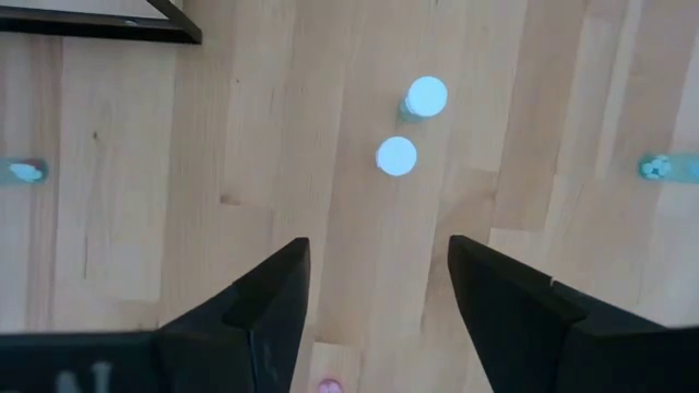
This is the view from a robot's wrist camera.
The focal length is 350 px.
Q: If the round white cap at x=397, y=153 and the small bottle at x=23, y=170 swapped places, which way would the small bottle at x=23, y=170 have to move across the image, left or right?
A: right
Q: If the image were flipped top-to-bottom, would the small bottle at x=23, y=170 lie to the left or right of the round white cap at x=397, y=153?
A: left
